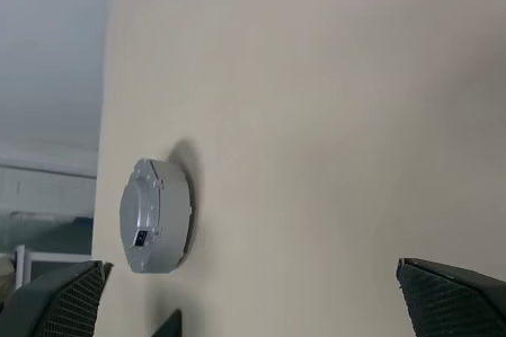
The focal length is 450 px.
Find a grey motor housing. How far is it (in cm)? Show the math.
Pixel: (156, 209)
Edges: (155, 160), (155, 272)
Span in the image = 272 - 160 = 112 px
True span ≈ 9.1 cm
Depth = focal length × true span / span in the image = 450 × 9.1 / 112 = 36.6 cm
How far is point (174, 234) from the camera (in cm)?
35.0
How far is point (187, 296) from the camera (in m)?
0.36
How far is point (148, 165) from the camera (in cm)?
35.7
